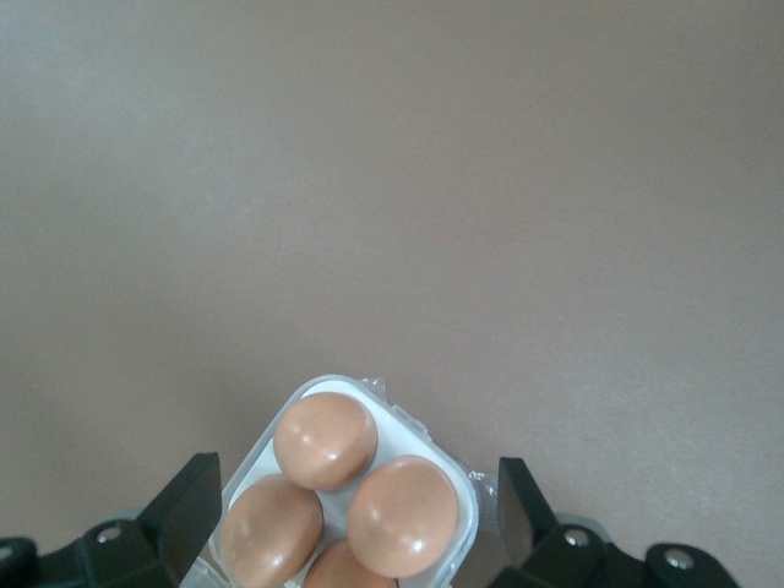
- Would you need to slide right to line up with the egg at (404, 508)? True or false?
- True.
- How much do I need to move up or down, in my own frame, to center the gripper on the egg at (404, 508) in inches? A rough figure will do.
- 1 inch down.
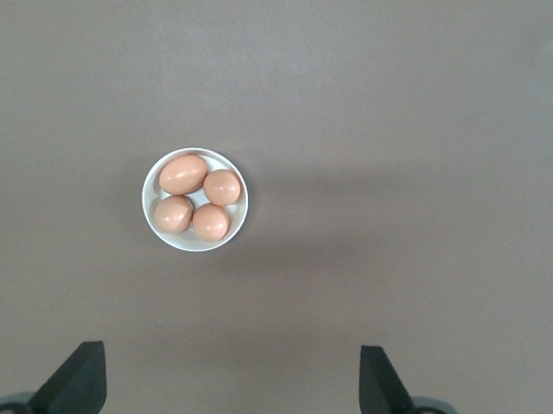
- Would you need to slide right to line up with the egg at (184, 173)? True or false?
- False.
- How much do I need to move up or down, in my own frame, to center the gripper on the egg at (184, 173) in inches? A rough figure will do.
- 2 inches up.
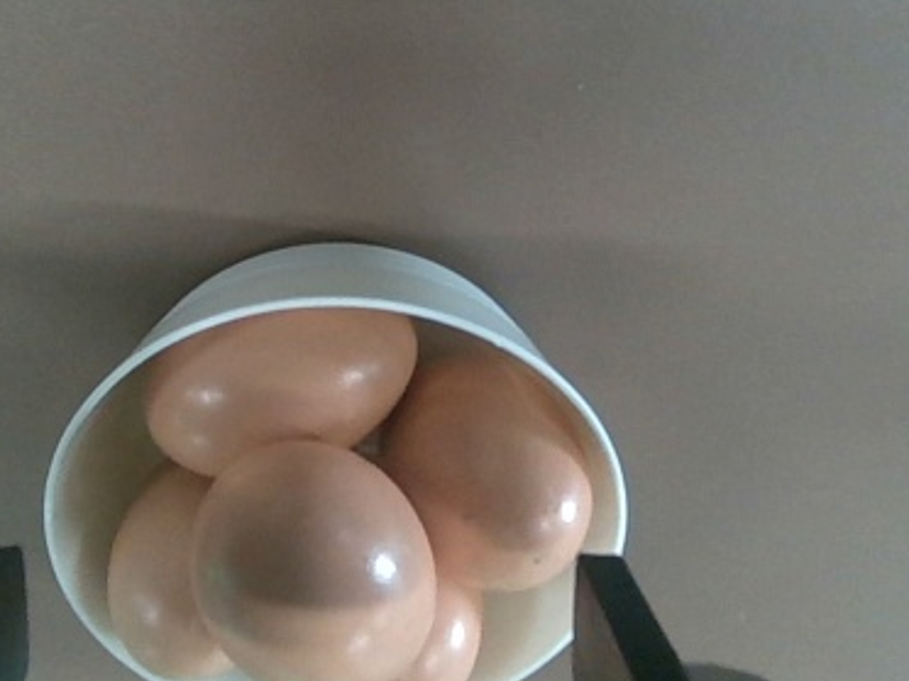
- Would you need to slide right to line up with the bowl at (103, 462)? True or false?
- False.
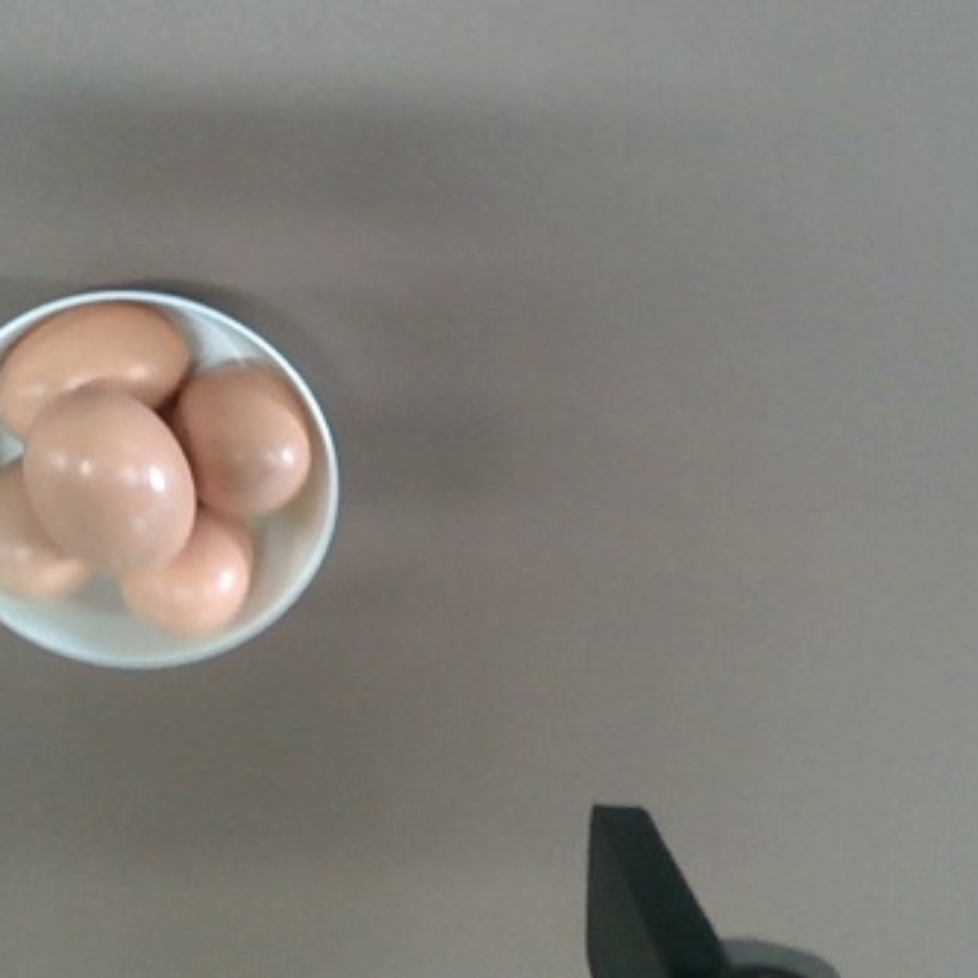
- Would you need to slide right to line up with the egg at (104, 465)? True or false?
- False.
